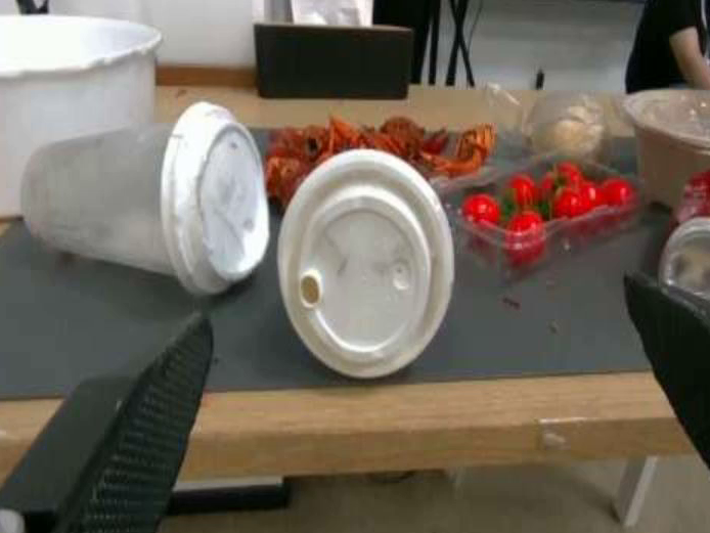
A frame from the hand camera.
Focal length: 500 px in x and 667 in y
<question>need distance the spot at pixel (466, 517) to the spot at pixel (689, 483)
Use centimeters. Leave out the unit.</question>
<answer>61.4</answer>
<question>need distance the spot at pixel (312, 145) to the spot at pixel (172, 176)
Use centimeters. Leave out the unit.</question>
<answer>22.2</answer>
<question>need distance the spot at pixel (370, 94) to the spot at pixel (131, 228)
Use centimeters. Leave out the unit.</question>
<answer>51.2</answer>
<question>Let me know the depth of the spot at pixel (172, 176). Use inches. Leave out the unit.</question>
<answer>10.8</answer>
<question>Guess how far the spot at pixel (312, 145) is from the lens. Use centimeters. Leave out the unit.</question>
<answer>48.2</answer>
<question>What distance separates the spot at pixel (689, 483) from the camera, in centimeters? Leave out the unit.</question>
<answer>125.0</answer>
